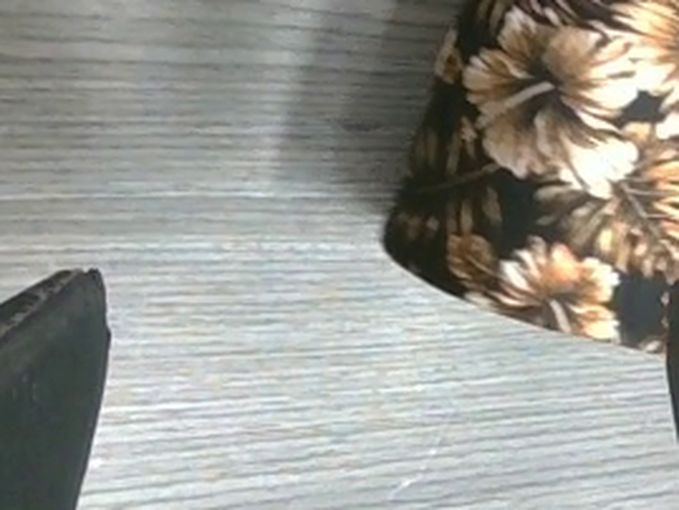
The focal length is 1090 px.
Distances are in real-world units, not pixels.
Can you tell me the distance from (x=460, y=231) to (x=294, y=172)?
0.036 m

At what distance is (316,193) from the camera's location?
0.701ft

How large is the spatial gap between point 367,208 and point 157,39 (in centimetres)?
5.4

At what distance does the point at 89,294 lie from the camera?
0.480 feet

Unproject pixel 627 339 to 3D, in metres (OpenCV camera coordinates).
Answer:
(0.051, 0.015, 0.193)

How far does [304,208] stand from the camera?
214 millimetres

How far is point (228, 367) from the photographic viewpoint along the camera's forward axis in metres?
0.220

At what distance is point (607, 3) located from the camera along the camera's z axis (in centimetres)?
18.0

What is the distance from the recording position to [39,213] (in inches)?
7.75

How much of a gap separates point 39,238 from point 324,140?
56 millimetres

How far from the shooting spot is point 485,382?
0.795 feet

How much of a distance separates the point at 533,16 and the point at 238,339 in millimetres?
85

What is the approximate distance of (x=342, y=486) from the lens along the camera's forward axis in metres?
0.238

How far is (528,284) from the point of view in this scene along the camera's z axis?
19.1 cm

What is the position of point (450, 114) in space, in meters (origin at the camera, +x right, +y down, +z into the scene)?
(0.021, -0.026, 0.199)

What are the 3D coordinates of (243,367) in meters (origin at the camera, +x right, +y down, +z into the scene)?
(-0.019, 0.022, 0.221)
